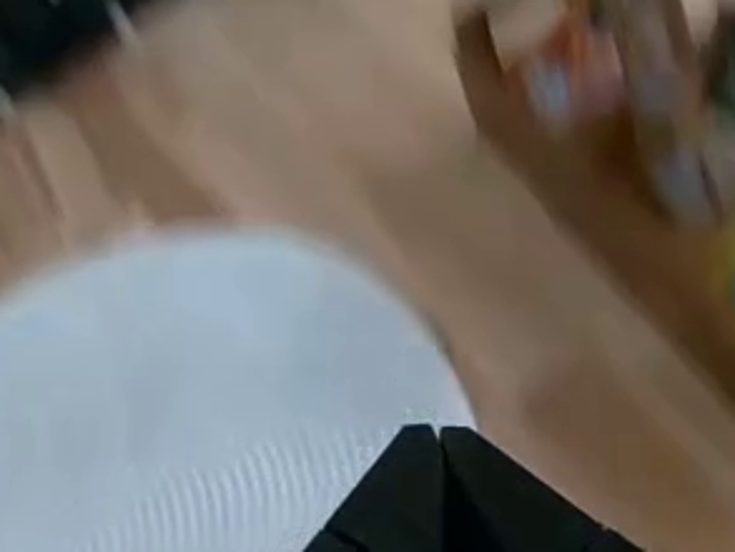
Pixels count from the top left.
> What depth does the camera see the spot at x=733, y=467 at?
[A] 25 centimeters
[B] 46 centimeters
A
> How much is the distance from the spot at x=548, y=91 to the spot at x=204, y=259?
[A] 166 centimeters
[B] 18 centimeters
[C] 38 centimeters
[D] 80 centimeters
B
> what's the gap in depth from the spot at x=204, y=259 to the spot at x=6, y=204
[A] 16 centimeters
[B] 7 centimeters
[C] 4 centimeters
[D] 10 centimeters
D
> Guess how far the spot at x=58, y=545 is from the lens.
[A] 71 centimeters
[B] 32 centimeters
B
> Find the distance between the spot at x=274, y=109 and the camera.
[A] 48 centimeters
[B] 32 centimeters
A
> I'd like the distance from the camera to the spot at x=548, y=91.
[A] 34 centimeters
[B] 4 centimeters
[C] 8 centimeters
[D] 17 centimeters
A
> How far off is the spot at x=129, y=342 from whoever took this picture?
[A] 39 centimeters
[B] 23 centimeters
A
